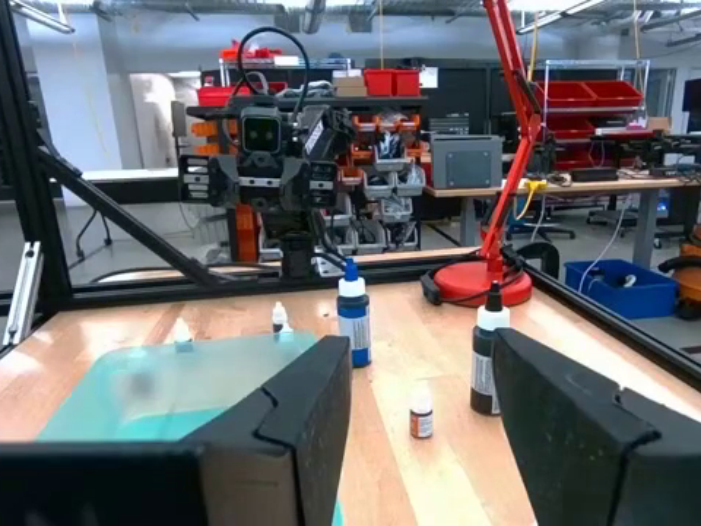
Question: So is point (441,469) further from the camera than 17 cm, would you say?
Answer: Yes

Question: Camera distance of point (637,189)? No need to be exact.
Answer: 233 cm

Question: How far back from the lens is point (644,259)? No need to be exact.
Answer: 273 cm

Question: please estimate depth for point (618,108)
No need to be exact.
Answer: 324 cm

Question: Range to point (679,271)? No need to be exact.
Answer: 241 cm

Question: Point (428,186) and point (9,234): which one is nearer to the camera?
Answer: Point (428,186)

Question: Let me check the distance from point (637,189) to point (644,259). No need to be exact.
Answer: 61 cm

